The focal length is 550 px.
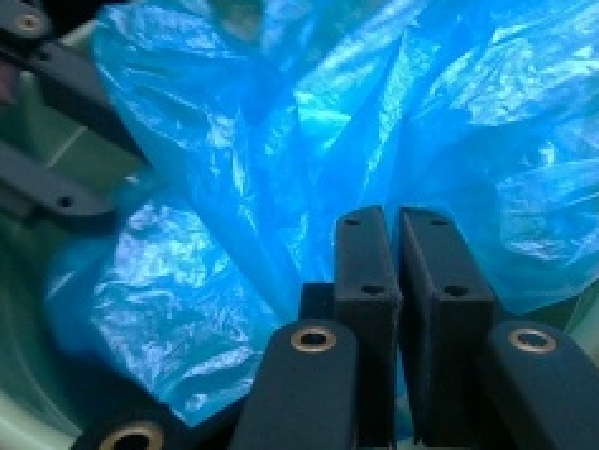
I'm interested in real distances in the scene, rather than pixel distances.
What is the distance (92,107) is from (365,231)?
0.354 ft

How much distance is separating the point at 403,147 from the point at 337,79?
0.03m

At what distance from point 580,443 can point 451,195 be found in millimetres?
83

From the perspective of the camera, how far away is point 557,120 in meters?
0.12

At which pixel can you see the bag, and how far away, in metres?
(509,79), 0.126 metres

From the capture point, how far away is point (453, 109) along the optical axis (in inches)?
5.11

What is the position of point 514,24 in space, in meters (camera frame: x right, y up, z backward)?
(0.052, 0.049, -0.130)

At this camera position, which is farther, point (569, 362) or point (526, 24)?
point (526, 24)

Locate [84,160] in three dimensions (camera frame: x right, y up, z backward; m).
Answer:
(-0.088, 0.027, -0.232)

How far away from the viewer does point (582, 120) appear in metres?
0.12

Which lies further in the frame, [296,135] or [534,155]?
[296,135]

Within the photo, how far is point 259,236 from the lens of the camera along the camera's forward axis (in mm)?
138

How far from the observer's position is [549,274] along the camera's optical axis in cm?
11.5

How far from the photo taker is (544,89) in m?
0.12

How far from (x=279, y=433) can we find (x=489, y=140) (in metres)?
0.09

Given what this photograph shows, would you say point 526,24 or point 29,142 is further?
point 29,142

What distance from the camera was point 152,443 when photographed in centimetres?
5.8

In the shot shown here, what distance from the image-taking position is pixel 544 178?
0.12 meters
